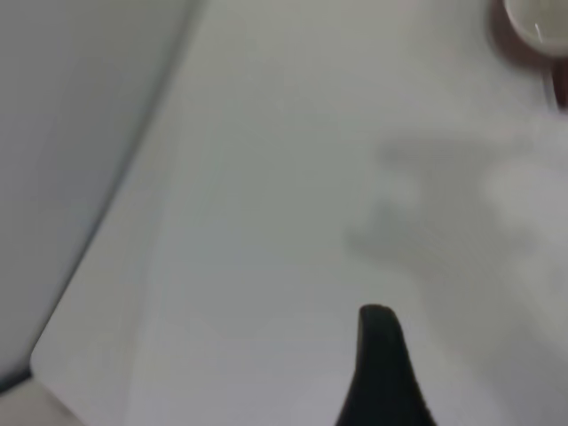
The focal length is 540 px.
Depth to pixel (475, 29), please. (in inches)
I'd say 19.2 inches.
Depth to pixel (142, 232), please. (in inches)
I'd say 24.5 inches.
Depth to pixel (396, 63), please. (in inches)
I'd say 20.2 inches.
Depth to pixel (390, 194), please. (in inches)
I'd say 21.0 inches.
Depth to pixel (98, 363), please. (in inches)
I'd say 26.2 inches.
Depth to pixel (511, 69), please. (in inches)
I'd say 19.0 inches.
